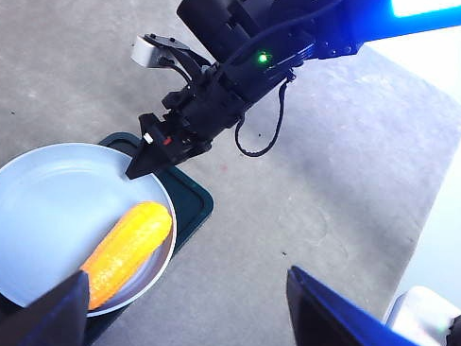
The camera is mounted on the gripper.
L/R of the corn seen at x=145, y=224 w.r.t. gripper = left
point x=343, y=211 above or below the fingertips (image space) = above
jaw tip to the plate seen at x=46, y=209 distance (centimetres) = 38
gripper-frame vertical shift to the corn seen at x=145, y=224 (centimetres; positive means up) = -13
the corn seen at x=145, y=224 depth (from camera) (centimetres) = 44
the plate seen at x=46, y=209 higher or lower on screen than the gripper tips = higher
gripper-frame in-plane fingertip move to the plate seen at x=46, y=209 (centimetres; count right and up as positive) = -16, -13
